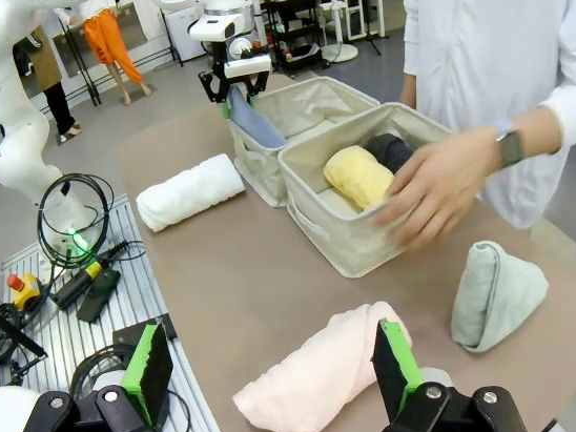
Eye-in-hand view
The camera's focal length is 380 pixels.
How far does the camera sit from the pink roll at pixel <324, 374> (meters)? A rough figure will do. about 0.42 m
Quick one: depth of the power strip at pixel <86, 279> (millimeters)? about 859 mm
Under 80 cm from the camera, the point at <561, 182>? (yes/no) no
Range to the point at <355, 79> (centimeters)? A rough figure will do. about 300 cm
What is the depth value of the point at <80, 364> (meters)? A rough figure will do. about 0.68 m
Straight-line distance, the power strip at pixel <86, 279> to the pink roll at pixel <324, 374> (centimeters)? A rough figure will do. about 70 cm
